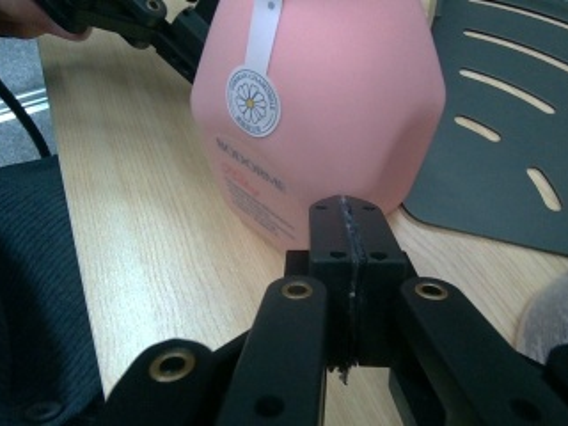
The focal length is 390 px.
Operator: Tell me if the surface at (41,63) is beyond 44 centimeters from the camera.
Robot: no
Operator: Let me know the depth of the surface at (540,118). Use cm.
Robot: 20.0 centimeters
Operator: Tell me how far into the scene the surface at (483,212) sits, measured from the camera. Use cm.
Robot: 17.0 centimeters
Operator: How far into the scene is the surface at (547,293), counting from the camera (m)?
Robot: 0.132 meters
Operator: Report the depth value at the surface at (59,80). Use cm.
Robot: 24.0 centimeters
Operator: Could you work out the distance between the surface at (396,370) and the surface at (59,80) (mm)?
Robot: 254 millimeters
